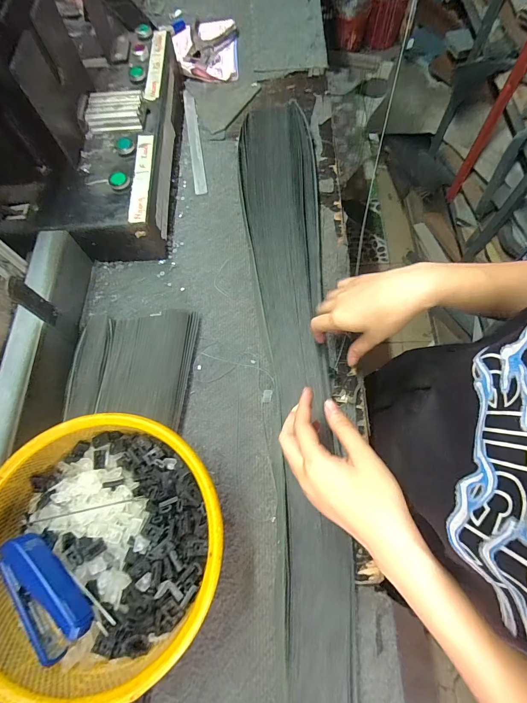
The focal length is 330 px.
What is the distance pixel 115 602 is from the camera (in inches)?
12.16

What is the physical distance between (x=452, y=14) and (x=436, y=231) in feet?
3.03

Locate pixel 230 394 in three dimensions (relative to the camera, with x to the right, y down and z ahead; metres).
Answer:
(-0.044, 0.058, 0.447)

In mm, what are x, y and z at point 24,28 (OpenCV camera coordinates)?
(-306, -414, 426)

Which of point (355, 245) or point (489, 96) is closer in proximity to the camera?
point (489, 96)

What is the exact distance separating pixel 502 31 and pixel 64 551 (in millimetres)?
1447

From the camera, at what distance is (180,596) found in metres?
0.30

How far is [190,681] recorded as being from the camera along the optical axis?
0.34 metres

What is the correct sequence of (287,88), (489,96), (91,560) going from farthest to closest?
(489,96), (287,88), (91,560)

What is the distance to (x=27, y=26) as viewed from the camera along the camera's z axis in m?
0.43

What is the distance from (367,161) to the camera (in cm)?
209.2

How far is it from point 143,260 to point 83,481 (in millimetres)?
337

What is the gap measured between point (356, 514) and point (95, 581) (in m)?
0.26

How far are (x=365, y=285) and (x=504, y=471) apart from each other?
0.21 metres

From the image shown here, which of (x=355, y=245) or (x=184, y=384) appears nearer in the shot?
(x=184, y=384)

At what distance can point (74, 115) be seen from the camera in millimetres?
507

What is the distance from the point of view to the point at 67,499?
352 mm

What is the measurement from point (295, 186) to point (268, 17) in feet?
1.77

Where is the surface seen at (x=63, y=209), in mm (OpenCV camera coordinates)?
(-289, -205, 481)

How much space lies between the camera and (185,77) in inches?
27.57

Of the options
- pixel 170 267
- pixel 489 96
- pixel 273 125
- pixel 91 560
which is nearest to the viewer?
pixel 91 560

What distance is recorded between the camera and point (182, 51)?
73.8cm

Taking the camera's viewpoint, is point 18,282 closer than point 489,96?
Yes
